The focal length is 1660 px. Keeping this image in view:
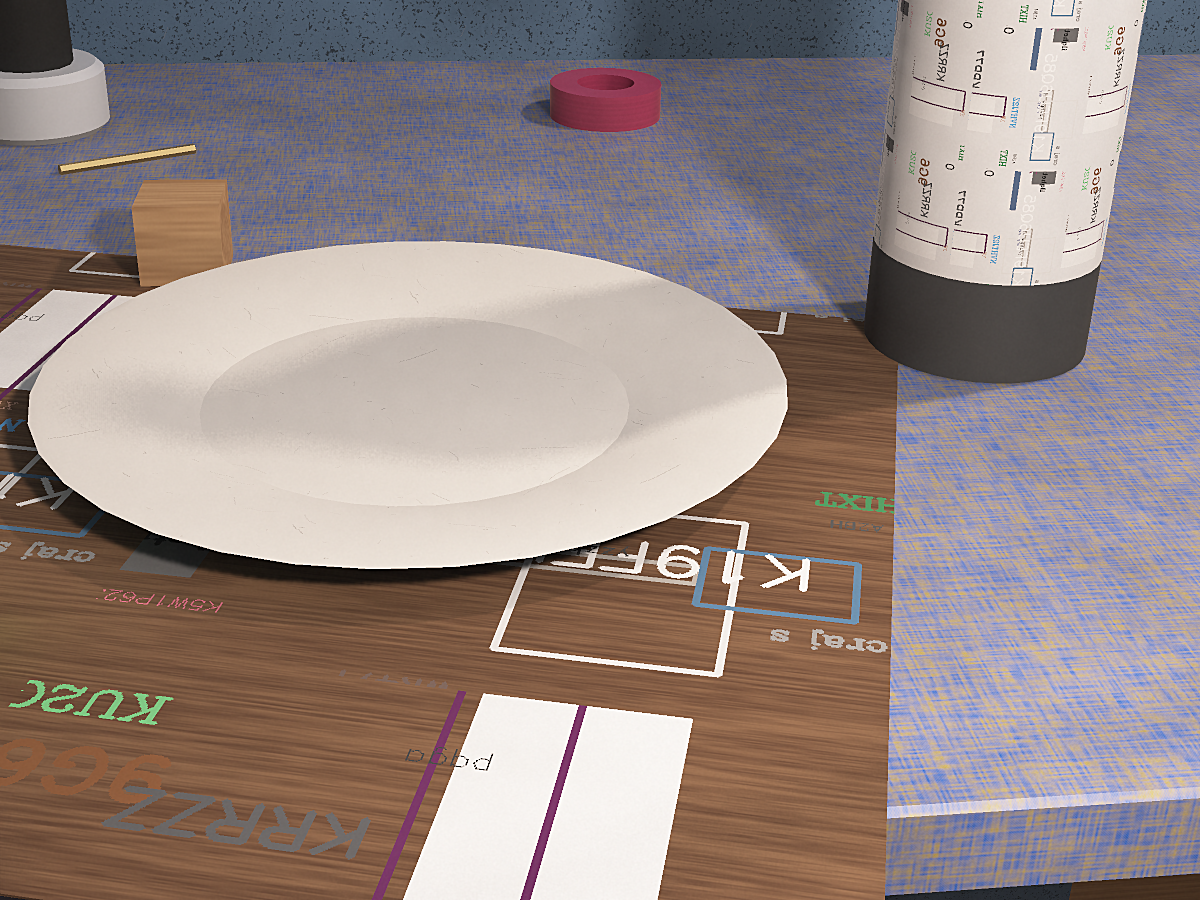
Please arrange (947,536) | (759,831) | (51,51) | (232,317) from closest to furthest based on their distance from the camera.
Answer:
(759,831)
(947,536)
(232,317)
(51,51)

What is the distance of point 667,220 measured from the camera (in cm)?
78.6

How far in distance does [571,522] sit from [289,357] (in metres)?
0.173

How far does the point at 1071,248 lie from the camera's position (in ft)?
2.010

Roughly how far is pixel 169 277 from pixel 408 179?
170 mm

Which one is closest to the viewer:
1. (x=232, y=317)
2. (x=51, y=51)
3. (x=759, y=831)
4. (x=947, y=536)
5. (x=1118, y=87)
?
(x=759, y=831)

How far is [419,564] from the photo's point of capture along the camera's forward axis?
479 mm

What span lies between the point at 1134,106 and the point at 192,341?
1.993ft

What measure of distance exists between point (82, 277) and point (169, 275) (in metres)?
0.040

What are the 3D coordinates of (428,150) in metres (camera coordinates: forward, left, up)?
(0.872, 0.090, 0.157)

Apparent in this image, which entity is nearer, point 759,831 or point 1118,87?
point 759,831

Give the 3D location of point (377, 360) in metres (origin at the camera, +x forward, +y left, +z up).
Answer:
(0.628, 0.084, 0.034)

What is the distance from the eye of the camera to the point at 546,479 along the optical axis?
0.548 meters

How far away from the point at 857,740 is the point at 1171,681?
0.317 feet

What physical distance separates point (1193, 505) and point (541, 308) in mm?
259

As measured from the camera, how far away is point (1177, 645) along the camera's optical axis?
1.572 ft

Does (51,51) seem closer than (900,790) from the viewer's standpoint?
No

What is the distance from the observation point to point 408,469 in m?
0.552

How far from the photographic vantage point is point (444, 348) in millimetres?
639

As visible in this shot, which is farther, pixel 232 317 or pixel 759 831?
pixel 232 317

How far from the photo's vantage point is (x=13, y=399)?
60.1 centimetres

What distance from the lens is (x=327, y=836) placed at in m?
0.398

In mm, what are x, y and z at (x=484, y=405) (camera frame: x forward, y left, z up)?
(596, 41, 16)
